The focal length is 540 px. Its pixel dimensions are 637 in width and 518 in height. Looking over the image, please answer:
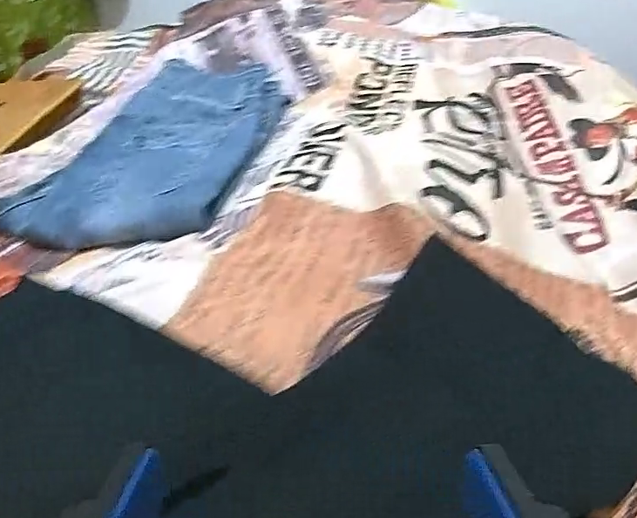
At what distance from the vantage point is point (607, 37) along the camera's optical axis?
1.31m

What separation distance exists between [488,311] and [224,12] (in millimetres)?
677

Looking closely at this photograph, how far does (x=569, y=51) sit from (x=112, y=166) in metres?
0.56

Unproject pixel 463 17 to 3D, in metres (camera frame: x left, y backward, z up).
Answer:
(-0.210, -0.717, 0.359)

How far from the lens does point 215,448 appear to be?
22.6cm

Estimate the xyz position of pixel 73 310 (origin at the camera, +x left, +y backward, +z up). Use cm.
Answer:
(14.1, -28.7, -2.7)

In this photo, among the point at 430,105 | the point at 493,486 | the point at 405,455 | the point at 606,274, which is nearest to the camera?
the point at 493,486

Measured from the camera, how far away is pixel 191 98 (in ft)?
1.98

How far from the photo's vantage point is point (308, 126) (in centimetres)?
53.0

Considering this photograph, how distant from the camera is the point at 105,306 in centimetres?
28.8

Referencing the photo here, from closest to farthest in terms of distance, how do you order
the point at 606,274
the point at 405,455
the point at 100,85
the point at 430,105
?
1. the point at 405,455
2. the point at 606,274
3. the point at 430,105
4. the point at 100,85

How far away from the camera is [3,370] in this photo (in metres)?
0.26

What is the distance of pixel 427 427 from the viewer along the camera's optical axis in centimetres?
23.5

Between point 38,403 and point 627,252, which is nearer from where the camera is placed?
point 38,403

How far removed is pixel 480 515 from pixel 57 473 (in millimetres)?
199

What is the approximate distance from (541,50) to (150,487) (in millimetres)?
670

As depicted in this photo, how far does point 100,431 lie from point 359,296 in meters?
0.19

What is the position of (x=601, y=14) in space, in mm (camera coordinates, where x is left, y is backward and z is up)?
(-801, -1276, 722)

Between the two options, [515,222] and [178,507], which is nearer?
[178,507]

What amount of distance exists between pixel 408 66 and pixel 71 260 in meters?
0.45

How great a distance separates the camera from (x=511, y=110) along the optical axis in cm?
55.0

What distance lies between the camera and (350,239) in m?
0.39

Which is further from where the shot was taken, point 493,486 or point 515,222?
point 515,222
